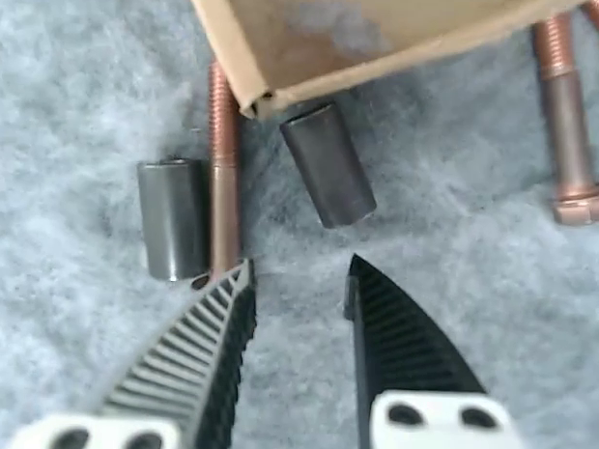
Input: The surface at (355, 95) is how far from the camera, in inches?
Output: 4.8 inches
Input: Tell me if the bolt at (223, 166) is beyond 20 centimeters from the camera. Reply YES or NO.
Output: NO
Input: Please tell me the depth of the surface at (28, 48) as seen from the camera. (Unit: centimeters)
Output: 11.6 centimeters
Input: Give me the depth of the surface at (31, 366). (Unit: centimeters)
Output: 14.7 centimeters
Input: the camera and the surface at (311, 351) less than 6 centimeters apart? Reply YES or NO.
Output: NO
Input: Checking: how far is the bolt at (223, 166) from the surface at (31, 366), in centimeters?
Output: 9.7 centimeters
